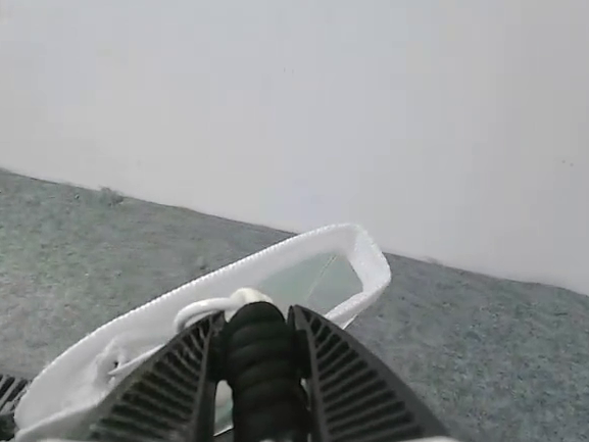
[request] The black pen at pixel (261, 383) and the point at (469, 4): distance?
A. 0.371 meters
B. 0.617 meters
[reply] A.
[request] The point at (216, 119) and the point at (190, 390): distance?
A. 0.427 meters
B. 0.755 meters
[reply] A.
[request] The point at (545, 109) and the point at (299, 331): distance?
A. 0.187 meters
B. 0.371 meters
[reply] B.
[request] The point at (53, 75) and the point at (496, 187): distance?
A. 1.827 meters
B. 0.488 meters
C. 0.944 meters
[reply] B.
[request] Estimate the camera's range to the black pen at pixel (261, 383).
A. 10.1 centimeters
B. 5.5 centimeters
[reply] A.
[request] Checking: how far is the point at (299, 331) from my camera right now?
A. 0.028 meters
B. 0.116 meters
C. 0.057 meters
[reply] B.
